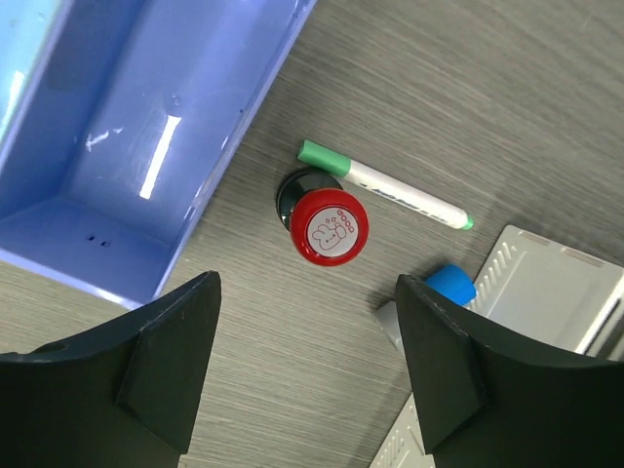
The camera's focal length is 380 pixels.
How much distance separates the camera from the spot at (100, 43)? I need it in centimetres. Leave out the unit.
16.9
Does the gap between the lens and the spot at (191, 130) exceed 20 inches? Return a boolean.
false
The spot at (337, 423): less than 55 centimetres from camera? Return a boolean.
true
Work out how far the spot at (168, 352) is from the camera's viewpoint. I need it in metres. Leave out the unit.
0.095
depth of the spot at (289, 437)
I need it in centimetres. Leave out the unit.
28.5
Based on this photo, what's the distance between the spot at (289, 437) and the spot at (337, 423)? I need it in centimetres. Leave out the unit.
3.8
